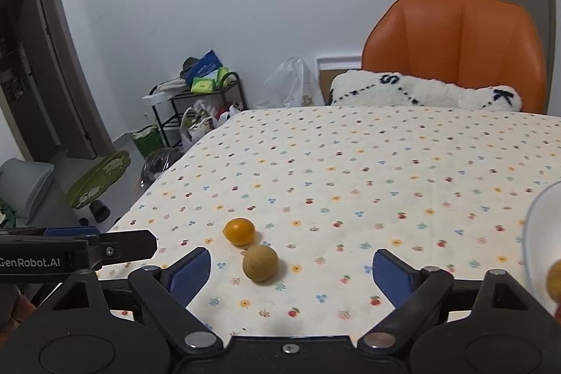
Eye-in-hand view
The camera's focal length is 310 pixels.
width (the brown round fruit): 27 mm
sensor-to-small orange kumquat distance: 247 mm
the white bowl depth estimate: 169 mm
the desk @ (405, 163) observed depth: 309 mm
